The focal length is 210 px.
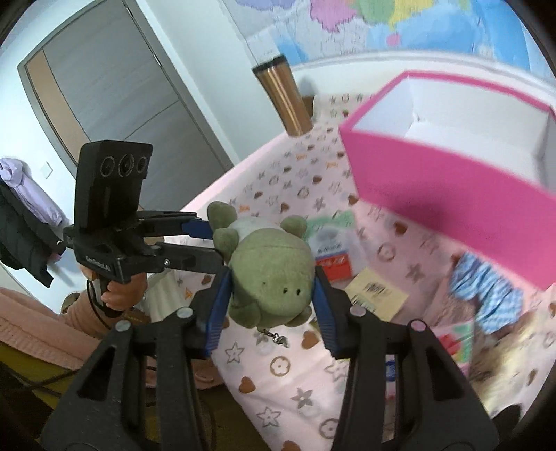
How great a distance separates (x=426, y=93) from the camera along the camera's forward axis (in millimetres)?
249

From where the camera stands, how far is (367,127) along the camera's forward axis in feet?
0.748

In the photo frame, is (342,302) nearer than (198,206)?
Yes

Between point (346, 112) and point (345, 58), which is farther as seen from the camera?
point (346, 112)

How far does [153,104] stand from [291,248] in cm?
139.9

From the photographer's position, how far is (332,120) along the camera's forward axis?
0.481m

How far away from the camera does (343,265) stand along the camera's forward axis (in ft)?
0.673

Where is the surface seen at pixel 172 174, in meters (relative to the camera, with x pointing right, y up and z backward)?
(-0.643, 0.290, -1.301)

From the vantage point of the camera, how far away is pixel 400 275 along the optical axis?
18.0 centimetres

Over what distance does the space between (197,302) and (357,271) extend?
0.166 metres

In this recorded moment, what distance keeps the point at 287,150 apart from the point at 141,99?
1.159 metres

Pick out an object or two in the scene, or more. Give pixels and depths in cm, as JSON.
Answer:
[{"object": "pink cloth", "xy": [278, 389], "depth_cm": 15.2}]

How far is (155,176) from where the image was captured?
4.128 ft

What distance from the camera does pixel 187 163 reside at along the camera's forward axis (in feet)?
4.352

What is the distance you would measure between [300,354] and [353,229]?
0.154 m

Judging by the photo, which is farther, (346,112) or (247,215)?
(346,112)

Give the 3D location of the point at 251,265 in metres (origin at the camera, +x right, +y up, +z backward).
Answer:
(-0.010, -0.025, -0.109)

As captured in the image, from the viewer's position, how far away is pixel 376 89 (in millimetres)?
362
